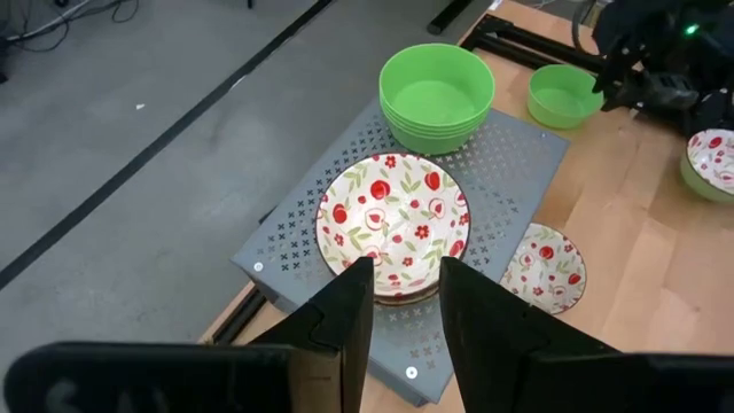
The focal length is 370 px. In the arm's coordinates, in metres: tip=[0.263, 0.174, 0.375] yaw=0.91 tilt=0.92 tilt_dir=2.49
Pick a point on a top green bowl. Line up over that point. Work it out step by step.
Top green bowl: pixel (437, 80)
Where the gripper would land: (386, 404)
Gap right in the picture ≈ 0.067 m
Gap up in the picture ≈ 0.328 m
Picture right, in the arm's axes = (cos(yaw), sin(yaw)) = (cos(0.91), sin(0.91)) = (0.614, 0.790)
Picture up, in the arm's axes = (-sin(yaw), cos(yaw)) = (-0.790, 0.614)
Move = gap right * picture right + gap up * picture up = 0.067 * (0.614, 0.790) + 0.328 * (-0.790, 0.614) = (-0.218, 0.254) m
Target = tip + move = (0.263, 0.174) + (-0.218, 0.254) = (0.045, 0.428) m
Length of the move = sqrt((-0.218)^2 + 0.254^2) = 0.335 m
Lined up before the move (within 0.02 m)? 0.335 >= 0.02, so no
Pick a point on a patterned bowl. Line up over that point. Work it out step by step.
Patterned bowl: pixel (393, 208)
Where the gripper would land: (386, 404)
Gap right in the picture ≈ 0.008 m
Gap up in the picture ≈ 0.140 m
Picture right, in the arm's axes = (cos(yaw), sin(yaw)) = (cos(0.91), sin(0.91)) = (0.614, 0.790)
Picture up, in the arm's axes = (-sin(yaw), cos(yaw)) = (-0.790, 0.614)
Move = gap right * picture right + gap up * picture up = 0.008 * (0.614, 0.790) + 0.140 * (-0.790, 0.614) = (-0.106, 0.092) m
Target = tip + move = (0.263, 0.174) + (-0.106, 0.092) = (0.157, 0.266) m
Length of the move = sqrt((-0.106)^2 + 0.092^2) = 0.140 m
Lined up before the move (within 0.02 m)? 0.140 >= 0.02, so no
